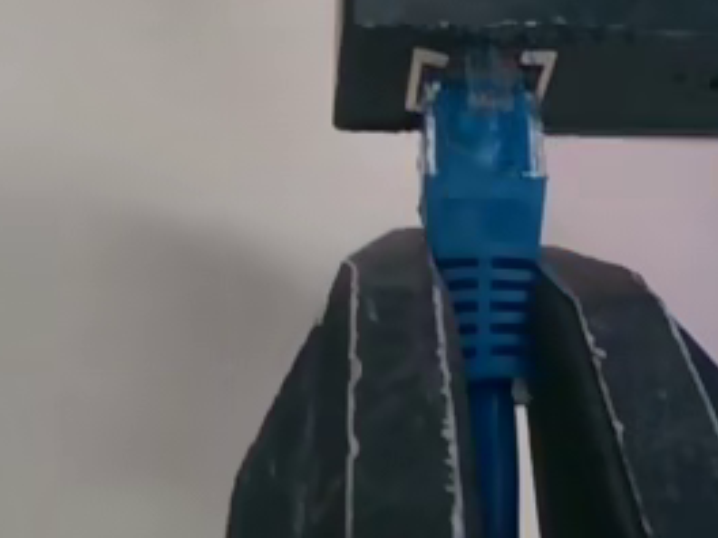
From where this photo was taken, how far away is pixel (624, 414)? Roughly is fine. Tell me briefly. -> 3 inches or so.
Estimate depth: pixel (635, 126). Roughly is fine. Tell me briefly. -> That's 5 inches.
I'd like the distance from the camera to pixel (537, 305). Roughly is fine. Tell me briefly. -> Somewhere near 4 inches.
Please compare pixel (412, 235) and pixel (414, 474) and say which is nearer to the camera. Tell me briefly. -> Pixel (414, 474), by the look of it.
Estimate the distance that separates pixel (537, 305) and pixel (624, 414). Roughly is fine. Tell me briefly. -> It comes to 1 inch.
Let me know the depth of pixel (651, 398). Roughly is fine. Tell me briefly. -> Maybe 3 inches.
